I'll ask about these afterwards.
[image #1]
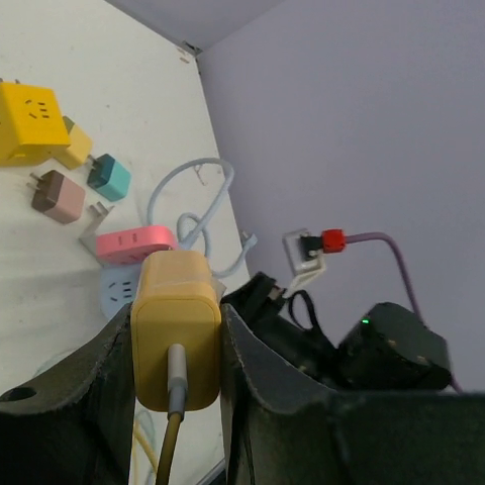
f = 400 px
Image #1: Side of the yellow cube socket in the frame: left.
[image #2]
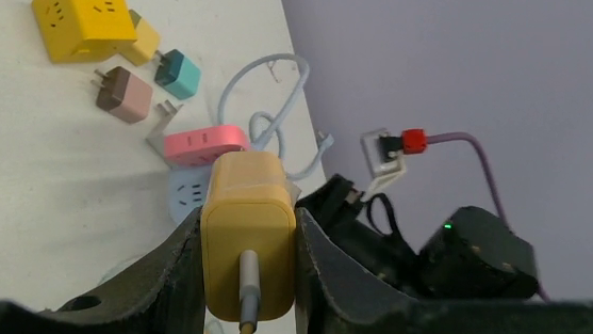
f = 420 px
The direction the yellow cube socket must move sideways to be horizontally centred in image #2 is right.
